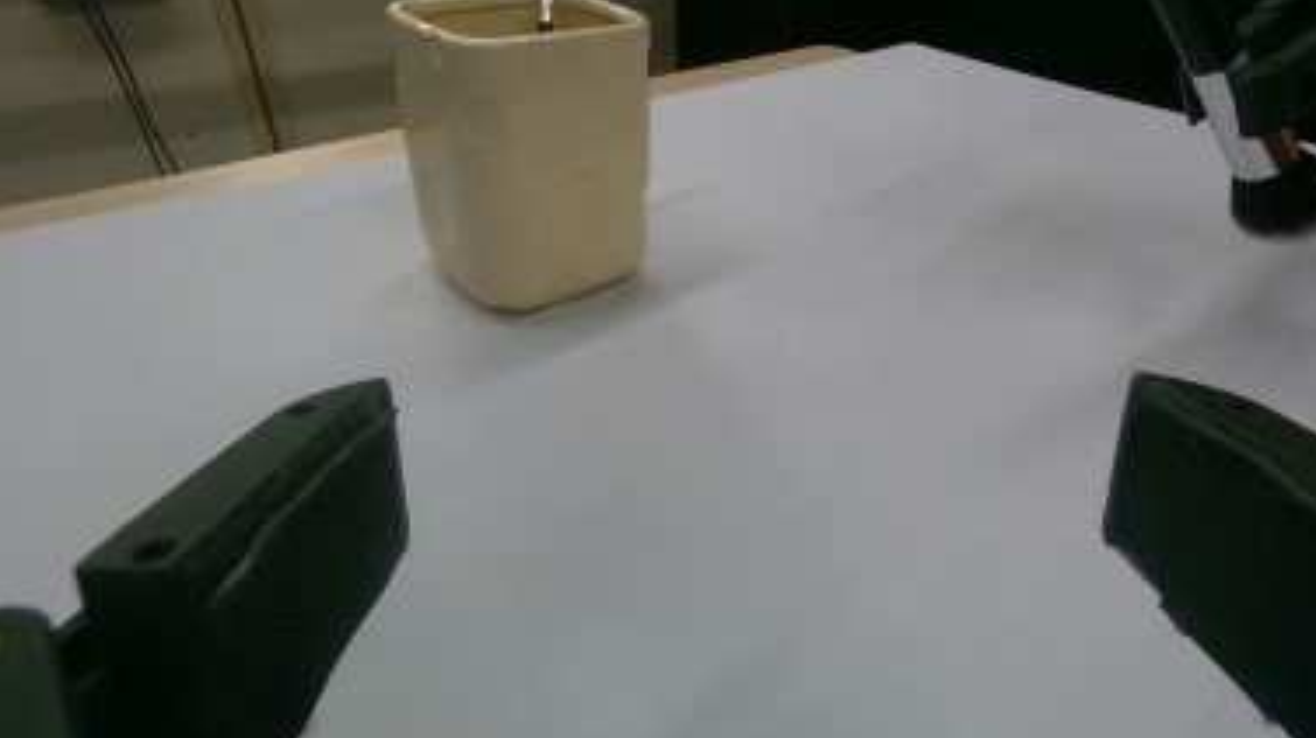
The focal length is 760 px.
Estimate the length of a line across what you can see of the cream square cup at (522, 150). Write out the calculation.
Actual size ≈ 9.5 cm
Edges: (407, 150), (649, 150)
Apparent size = 649 − 407 = 242 px
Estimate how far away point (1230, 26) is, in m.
0.247
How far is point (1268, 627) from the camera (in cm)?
7.2
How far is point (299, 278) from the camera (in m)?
0.331
